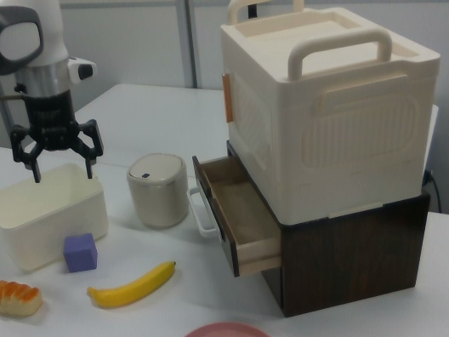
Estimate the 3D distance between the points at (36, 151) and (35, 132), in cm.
3.4
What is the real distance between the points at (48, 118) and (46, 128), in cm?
1.7
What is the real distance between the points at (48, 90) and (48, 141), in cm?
10.0
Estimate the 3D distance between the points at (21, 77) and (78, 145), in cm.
14.9
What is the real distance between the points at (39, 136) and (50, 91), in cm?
10.0
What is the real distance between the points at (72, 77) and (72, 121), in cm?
7.5
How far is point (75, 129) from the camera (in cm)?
86.2
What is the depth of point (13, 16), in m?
0.685
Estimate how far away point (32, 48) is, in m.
0.718
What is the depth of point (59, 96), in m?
0.823
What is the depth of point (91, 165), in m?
0.905
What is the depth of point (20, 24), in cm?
69.0
